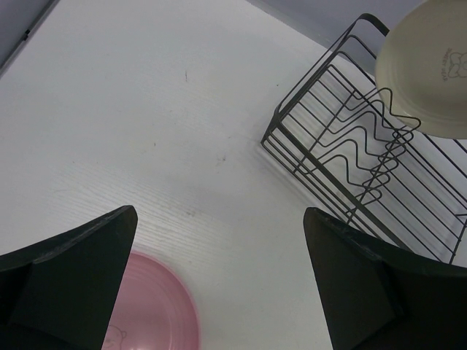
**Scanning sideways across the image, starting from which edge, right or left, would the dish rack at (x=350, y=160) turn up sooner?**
Right.

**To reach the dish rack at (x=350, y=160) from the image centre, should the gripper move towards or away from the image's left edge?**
Away from.

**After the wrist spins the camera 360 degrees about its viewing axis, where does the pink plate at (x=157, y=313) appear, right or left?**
Left.

